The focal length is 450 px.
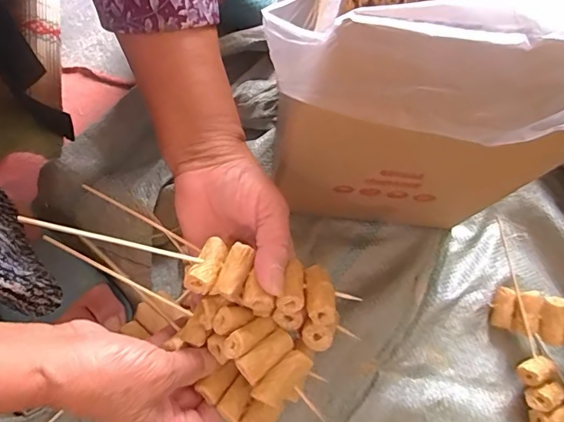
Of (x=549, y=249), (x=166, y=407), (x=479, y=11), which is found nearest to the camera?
(x=479, y=11)

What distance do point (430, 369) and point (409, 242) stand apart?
0.405ft

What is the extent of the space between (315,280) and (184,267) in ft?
0.650

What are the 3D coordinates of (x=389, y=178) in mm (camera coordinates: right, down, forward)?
(86, -28, 390)

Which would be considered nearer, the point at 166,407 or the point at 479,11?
the point at 479,11

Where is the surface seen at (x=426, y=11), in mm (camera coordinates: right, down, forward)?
(56, -79, 185)

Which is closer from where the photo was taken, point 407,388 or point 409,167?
point 409,167

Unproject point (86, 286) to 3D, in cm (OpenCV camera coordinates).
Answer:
(-19.0, 7.3, 42.1)

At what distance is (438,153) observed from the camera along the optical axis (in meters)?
0.350

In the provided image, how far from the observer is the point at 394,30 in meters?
0.184

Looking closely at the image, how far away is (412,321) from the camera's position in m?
0.467

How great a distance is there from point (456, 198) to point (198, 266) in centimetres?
25.8

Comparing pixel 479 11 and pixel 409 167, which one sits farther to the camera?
pixel 409 167

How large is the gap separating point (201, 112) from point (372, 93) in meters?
0.140

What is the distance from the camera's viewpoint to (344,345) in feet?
1.469

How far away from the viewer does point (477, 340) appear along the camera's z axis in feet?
1.558

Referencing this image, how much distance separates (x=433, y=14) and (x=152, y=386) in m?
0.248

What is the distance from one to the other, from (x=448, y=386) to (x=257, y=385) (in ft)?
0.790

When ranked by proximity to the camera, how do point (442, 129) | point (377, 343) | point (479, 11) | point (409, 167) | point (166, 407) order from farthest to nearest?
point (377, 343)
point (409, 167)
point (166, 407)
point (442, 129)
point (479, 11)

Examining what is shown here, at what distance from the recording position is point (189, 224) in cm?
33.6

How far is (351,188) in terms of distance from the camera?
418mm

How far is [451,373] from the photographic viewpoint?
0.461 metres

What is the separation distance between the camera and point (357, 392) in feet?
1.458
